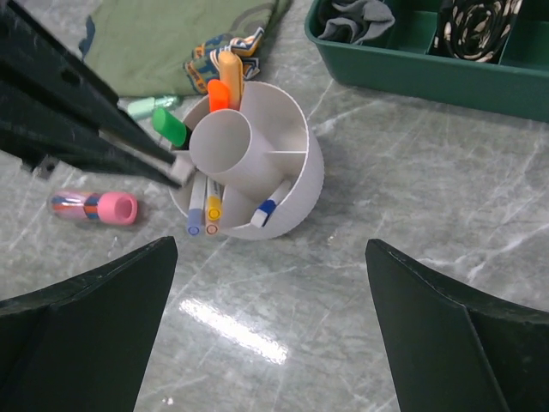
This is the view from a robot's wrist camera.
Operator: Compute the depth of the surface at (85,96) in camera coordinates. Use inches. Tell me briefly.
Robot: The distance from the camera to the surface at (85,96) is 7.1 inches.
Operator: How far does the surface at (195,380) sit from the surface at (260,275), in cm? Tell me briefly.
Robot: Straight-line distance, the surface at (260,275) to the surface at (195,380): 13.8 centimeters.
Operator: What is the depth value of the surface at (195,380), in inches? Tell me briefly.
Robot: Measured from the camera, the surface at (195,380) is 14.7 inches away.
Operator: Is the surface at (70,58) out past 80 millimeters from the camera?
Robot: yes
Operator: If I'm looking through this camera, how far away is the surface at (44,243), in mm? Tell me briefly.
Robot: The surface at (44,243) appears at a camera distance of 506 millimeters.
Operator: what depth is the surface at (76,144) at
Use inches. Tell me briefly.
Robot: The surface at (76,144) lies at roughly 7.1 inches from the camera.
